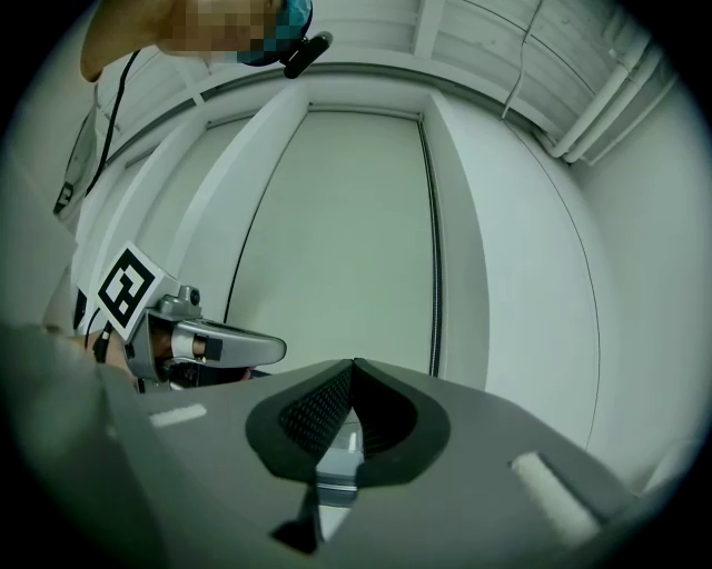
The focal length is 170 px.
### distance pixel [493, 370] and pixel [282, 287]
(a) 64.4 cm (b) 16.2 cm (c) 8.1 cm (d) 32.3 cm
(a) 64.4 cm

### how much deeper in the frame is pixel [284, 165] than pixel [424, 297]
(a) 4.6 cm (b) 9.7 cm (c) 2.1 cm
(b) 9.7 cm

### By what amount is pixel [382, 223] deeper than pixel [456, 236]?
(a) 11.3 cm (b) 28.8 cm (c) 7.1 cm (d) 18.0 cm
(a) 11.3 cm

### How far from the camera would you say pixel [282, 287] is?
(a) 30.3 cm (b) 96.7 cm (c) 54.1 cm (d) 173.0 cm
(c) 54.1 cm

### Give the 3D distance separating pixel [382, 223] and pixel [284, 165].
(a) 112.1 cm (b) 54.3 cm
(b) 54.3 cm

